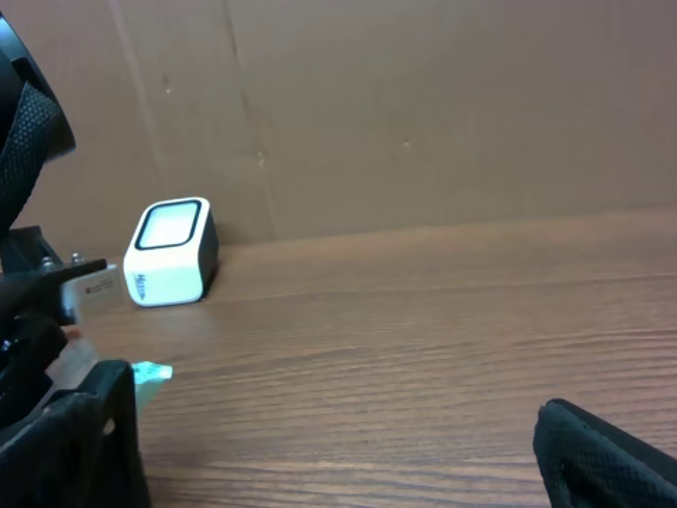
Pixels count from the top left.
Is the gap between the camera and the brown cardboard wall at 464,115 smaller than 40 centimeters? no
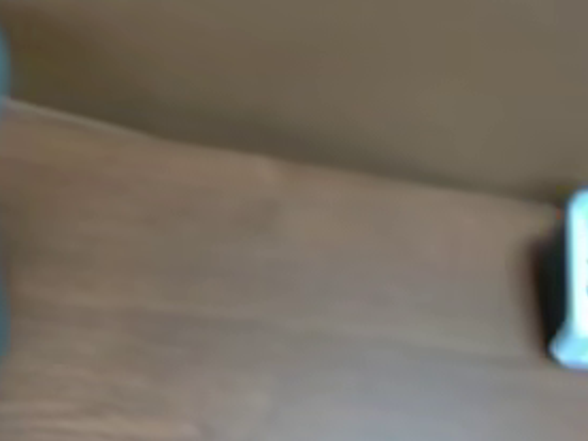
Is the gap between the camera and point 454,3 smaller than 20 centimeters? no
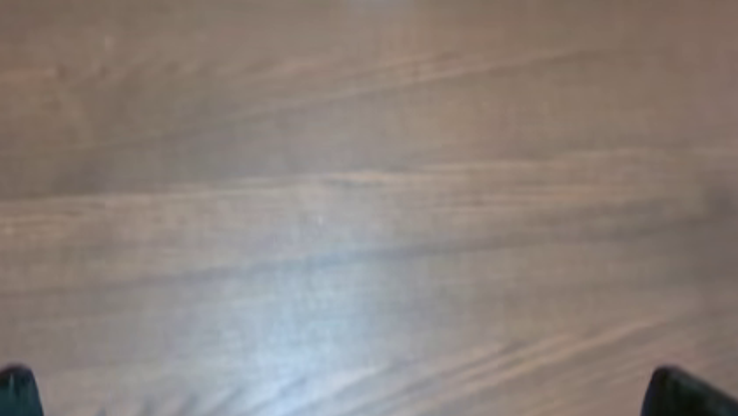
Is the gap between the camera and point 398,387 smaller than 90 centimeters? yes
